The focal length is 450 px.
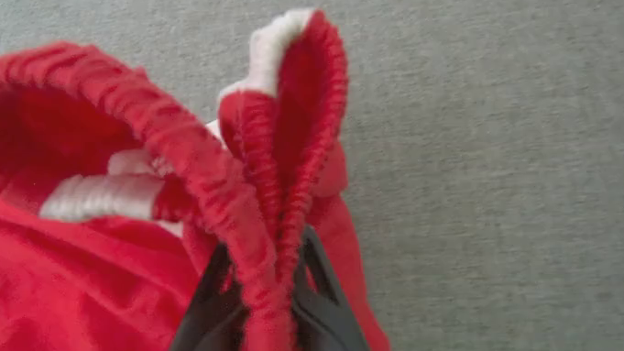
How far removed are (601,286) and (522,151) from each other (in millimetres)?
49

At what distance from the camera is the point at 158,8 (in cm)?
21.4

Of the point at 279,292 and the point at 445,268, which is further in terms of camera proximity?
the point at 445,268

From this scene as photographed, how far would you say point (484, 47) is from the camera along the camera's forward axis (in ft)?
0.601

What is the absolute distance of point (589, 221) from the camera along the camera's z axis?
0.505 feet

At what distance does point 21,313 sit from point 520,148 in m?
0.184

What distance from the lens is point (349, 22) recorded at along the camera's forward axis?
195mm

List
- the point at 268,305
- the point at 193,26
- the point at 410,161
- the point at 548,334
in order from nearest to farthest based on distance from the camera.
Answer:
the point at 268,305
the point at 548,334
the point at 410,161
the point at 193,26

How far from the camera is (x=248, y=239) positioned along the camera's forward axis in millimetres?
75

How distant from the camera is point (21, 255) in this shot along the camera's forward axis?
154 mm

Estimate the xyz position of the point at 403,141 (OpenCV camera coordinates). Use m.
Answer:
(0.033, -0.012, 0.170)

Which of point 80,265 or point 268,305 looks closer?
point 268,305

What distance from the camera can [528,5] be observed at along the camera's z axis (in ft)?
0.622

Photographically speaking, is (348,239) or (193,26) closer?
(348,239)

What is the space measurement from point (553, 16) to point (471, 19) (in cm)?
3.1

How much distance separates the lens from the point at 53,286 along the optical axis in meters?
0.152

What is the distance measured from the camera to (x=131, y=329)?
14.5cm

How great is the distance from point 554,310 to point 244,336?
0.113 metres

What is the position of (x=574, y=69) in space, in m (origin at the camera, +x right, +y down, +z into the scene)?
(0.096, -0.039, 0.176)

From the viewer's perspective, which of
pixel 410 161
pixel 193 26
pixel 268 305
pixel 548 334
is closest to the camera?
pixel 268 305

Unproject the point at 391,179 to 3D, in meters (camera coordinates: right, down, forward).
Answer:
(0.028, 0.001, 0.165)

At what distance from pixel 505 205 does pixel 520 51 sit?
0.064 meters

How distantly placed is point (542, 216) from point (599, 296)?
1.12 inches
